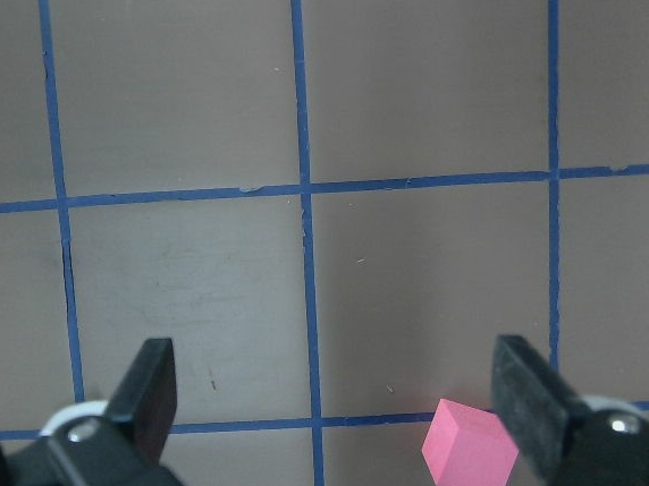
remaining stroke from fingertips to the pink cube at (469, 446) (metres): 0.265
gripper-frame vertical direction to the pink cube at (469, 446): down
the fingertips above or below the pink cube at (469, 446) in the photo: above
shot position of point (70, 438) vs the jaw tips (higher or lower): lower
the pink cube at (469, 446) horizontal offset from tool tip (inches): 5.3 to the right
